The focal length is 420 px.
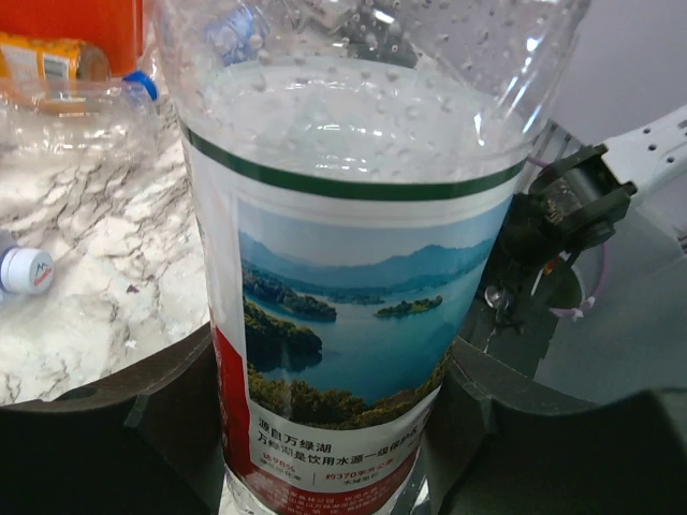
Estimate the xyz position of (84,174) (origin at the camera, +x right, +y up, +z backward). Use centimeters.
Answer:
(-23.5, 7.9, -37.3)

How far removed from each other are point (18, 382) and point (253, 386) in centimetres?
29.4

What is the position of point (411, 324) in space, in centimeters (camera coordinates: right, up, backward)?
(1.1, -1.0, -7.1)

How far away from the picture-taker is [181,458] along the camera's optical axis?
3.35 inches

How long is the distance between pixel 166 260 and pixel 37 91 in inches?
7.28

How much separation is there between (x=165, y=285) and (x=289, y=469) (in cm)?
29.5

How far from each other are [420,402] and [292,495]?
0.124 feet

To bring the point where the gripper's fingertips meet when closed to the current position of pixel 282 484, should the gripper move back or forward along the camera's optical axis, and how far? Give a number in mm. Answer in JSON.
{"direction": "back", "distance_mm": 54}

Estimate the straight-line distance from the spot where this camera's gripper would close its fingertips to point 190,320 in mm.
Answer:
232

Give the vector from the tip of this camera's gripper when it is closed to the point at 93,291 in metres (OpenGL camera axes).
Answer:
(-0.193, -0.004, -0.180)

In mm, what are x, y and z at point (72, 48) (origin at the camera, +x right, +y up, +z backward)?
(-233, 182, -353)

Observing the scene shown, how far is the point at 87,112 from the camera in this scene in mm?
380

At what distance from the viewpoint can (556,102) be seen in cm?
67.1

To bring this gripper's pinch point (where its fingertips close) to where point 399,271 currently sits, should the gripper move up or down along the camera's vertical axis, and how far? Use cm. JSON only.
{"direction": "up", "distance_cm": 1.7}

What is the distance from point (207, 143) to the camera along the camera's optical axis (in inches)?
2.41

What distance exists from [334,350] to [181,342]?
53mm

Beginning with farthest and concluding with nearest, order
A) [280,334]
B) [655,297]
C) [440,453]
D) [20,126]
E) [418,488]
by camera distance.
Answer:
1. [655,297]
2. [20,126]
3. [418,488]
4. [440,453]
5. [280,334]

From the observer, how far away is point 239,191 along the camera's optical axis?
0.06 m

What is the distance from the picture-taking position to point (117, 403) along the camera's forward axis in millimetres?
65

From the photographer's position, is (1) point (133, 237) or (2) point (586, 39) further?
(2) point (586, 39)

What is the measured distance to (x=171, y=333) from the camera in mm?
334

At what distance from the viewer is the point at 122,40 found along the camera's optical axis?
1.338 ft

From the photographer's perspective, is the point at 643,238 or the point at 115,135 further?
the point at 643,238

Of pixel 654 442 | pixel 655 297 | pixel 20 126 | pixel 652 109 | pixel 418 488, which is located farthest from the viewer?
pixel 652 109

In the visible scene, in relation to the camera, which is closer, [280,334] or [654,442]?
[654,442]

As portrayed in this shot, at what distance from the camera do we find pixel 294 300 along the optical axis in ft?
0.22

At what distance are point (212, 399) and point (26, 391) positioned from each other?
26.4 cm
